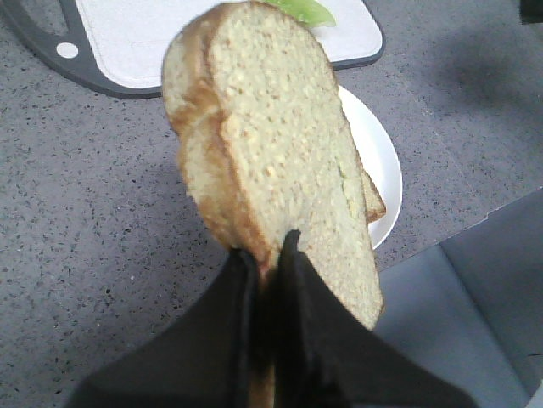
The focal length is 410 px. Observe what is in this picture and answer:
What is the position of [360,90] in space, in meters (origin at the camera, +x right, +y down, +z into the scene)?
(0.089, -0.096, 0.425)

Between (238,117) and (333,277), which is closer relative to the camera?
(238,117)

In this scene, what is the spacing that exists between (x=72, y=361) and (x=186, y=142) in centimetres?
19.5

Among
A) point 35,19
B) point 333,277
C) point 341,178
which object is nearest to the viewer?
point 333,277

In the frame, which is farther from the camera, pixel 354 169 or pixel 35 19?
pixel 35 19

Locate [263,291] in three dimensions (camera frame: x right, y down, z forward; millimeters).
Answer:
(-2, 28, 111)

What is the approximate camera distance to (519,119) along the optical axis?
0.493m

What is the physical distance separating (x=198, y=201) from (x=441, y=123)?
391 millimetres

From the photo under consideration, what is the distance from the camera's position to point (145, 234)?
11.42 inches

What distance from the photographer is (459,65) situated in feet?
1.642

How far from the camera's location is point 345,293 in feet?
0.533

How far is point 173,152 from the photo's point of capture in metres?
0.325

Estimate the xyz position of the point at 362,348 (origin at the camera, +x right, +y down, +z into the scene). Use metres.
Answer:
(0.016, 0.028, 0.072)

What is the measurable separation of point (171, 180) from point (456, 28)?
0.427 m

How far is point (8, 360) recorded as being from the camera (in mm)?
234

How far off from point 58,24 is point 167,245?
8.03 inches

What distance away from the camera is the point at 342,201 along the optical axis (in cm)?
17.1

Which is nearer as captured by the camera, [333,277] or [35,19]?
[333,277]

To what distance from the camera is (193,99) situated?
114 mm

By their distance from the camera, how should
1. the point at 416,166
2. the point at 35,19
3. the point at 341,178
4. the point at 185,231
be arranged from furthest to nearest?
the point at 416,166, the point at 35,19, the point at 185,231, the point at 341,178

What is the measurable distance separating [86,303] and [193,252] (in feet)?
0.242

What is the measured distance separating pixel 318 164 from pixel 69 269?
191 mm

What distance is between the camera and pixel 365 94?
0.425 metres
